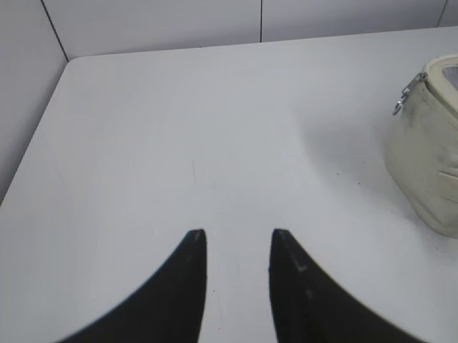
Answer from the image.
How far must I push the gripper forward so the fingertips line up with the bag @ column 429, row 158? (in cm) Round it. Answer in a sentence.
The approach-axis offset between the TCP and the bag @ column 429, row 158 is 24 centimeters.
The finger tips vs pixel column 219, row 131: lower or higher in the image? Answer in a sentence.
The finger tips are lower in the image.
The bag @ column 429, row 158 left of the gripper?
no
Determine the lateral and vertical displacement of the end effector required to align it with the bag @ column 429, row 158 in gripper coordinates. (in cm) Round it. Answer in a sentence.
Move the gripper 20 centimeters to the right and 6 centimeters down.
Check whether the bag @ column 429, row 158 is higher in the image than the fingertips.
Yes.
